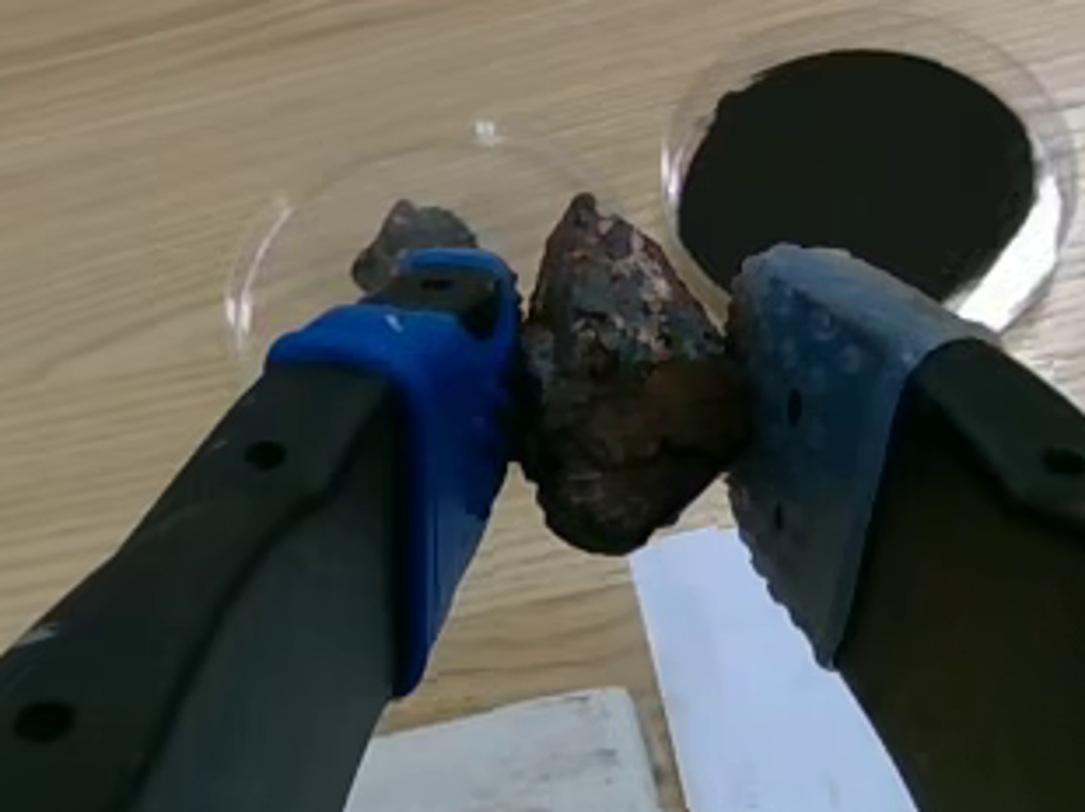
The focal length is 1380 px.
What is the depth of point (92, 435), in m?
0.307
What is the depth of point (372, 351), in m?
0.119
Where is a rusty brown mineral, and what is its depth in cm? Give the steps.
Pixel: (624, 369)
Edge pixels: (535, 293), (688, 501)
Span in the image = √((688 - 535)² + (501 - 293)²) = 258 px
Physical span ≈ 2.7 cm
Distance from the camera = focal length × physical span / span in the image = 1380 × 2.7 / 258 = 14.4 cm
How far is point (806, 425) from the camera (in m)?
0.130
